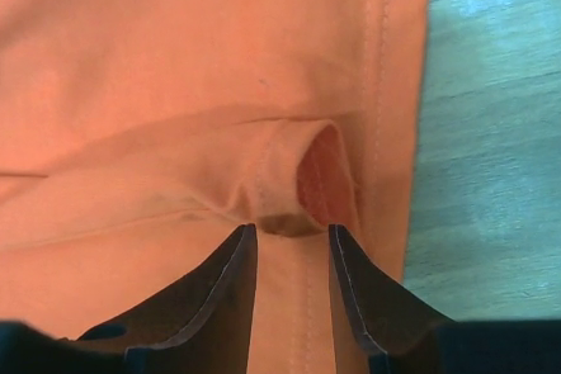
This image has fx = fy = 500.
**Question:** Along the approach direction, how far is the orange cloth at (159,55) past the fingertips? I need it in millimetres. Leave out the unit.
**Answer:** 65

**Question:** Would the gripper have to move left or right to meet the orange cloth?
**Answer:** left

